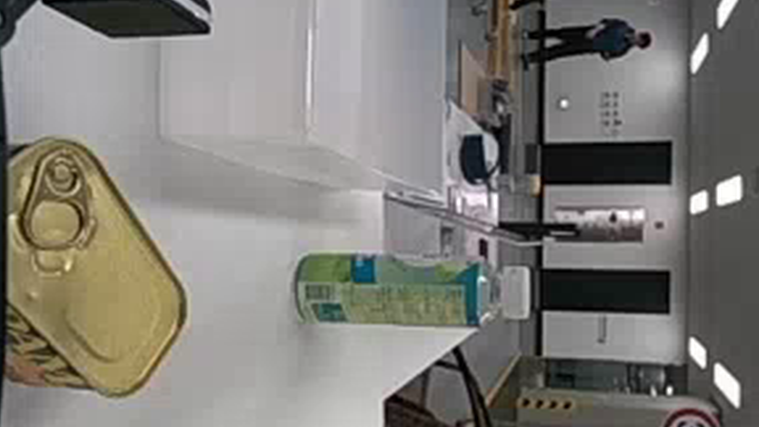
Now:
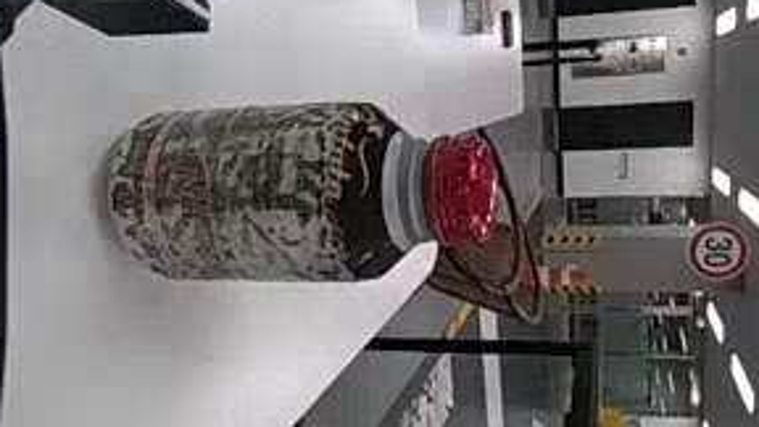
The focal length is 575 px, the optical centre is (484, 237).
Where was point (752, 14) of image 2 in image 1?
[721, 200]
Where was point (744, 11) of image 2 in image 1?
[714, 197]
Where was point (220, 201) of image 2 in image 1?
out of view
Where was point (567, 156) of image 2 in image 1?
[547, 316]
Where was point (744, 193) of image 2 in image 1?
[719, 368]
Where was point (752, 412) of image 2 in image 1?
out of view
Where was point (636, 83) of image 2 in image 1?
[616, 250]
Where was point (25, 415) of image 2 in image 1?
out of view
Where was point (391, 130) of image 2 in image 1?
out of view
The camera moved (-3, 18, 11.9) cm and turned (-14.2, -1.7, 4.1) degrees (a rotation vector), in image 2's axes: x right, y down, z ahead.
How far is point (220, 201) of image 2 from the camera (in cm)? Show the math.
Match in image 1: out of view, so can't triangulate
Depth ≈ 18.5 cm
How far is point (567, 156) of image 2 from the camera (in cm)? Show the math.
Match in image 1: (547, 316)
Lens distortion: small
With the camera's turn undone = (547, 316) rotated by (14.2, 1.7, -4.1) degrees = (565, 168)
Parallax in y = 168 - 156 = 12 px
Pixels from centre = 168 - 237 = -69 px
Depth = (focal length × move down - pixels from centre × move ahead) / parallax = (575 × 18 - (-69) × 11.9) / 12 = (10350 - (-821.1)) / 12 = 11171.1 / 12 = 930.9 cm
